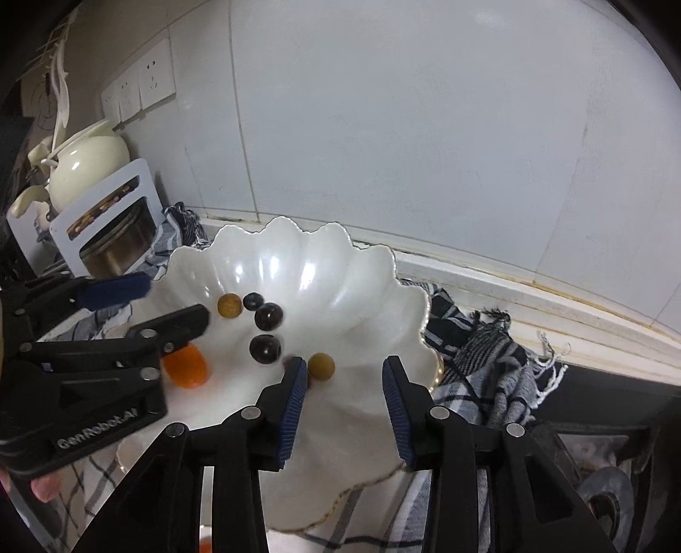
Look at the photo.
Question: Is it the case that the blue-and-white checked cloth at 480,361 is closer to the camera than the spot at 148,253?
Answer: yes

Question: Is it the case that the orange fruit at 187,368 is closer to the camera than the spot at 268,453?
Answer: no

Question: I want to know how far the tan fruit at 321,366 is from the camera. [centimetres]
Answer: 20.6 cm

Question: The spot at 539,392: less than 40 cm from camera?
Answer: yes

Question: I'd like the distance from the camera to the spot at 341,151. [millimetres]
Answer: 223 mm

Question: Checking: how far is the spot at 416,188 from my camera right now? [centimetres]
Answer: 22.4 cm

